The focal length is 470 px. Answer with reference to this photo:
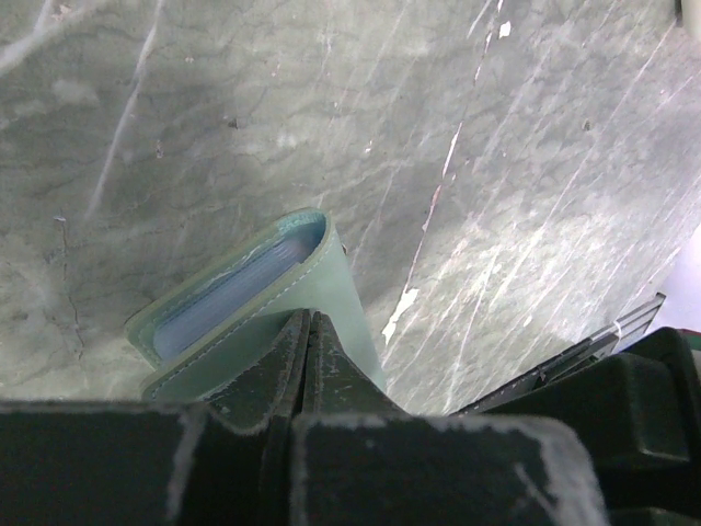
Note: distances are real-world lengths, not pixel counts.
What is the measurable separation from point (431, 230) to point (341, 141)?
0.079 metres

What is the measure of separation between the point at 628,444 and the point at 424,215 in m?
0.137

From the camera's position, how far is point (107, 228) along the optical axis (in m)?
0.122

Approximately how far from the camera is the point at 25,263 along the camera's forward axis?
0.112 metres

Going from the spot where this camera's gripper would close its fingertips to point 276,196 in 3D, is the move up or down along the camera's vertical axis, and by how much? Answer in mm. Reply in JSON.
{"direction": "up", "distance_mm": 40}

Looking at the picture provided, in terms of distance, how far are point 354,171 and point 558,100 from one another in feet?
0.434

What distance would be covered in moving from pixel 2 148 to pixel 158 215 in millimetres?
40

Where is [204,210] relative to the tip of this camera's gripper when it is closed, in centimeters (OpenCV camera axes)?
(-3.1, -3.4, -1.0)

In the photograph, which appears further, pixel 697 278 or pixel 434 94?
pixel 697 278

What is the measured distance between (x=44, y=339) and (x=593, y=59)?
0.882 ft

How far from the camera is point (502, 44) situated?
0.626 feet

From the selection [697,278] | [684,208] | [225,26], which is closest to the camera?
[225,26]

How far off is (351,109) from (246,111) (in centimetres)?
3.9

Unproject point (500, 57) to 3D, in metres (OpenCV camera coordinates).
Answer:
(0.060, -0.083, 0.194)

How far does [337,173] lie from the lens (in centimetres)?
16.6

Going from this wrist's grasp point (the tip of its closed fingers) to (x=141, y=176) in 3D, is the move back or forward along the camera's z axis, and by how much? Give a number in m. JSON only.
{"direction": "back", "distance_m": 0.028}

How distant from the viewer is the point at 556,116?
9.76 inches

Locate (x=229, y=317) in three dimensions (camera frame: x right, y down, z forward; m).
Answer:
(-0.036, 0.016, 0.139)

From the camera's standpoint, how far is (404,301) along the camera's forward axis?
239mm

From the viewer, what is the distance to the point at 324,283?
0.491 feet

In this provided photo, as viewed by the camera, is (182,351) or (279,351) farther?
(182,351)

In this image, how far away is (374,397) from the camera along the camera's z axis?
82mm

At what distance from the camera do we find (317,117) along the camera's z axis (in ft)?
0.488

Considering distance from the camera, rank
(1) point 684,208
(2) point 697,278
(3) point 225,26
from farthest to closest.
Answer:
(2) point 697,278 → (1) point 684,208 → (3) point 225,26

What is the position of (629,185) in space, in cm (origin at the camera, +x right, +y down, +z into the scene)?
(21.6, -6.0, 37.3)

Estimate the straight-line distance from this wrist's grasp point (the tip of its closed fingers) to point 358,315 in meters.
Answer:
0.030

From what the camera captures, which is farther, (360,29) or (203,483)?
(360,29)
